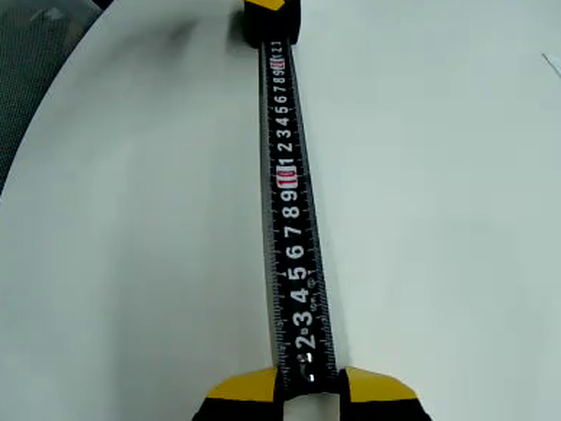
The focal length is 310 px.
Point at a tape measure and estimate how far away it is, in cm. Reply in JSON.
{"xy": [305, 360], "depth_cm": 11.2}
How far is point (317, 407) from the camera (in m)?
0.121
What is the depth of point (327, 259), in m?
0.150
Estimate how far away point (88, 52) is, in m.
0.242
